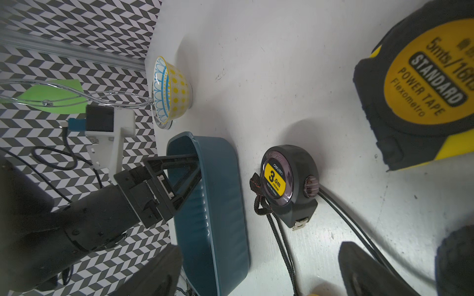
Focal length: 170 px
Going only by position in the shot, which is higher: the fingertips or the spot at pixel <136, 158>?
the spot at pixel <136, 158>
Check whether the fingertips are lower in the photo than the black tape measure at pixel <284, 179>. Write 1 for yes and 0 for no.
1
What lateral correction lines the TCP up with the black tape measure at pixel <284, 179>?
2.8 centimetres right
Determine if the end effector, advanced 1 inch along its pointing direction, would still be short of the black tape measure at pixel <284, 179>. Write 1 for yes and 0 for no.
1
